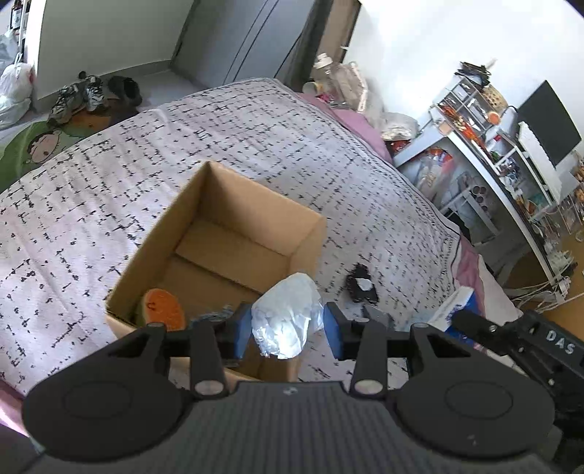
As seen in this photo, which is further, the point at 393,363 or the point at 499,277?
the point at 499,277

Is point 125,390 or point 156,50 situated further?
point 156,50

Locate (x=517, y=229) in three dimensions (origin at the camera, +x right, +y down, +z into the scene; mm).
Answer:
(1157, -70, 1017)

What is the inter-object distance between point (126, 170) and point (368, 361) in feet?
1.259

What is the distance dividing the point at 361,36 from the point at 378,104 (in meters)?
0.374

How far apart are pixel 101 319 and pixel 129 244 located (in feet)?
0.319

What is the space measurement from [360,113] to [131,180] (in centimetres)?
76.4

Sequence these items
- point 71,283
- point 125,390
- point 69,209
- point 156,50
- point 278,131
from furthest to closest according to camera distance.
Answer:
point 156,50 > point 278,131 > point 69,209 > point 71,283 > point 125,390

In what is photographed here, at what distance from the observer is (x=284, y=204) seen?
0.987ft

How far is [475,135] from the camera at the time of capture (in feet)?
2.655

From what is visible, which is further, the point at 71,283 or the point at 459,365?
the point at 71,283

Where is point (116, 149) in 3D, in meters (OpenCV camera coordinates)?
(-0.254, -0.138, 0.324)

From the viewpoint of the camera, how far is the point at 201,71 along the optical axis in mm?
1282

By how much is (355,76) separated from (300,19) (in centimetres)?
52.6

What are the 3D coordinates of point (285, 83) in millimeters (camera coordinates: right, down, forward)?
(-13, -542, 807)

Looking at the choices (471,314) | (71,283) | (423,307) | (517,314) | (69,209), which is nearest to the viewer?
(471,314)

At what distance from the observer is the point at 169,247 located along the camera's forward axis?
0.888ft

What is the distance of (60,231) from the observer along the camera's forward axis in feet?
0.768

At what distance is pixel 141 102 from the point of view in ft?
3.415

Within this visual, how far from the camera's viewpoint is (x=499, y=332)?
11.7cm

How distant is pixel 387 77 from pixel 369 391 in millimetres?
1252

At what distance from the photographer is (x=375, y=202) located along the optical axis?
572mm

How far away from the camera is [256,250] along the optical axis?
1.143 feet
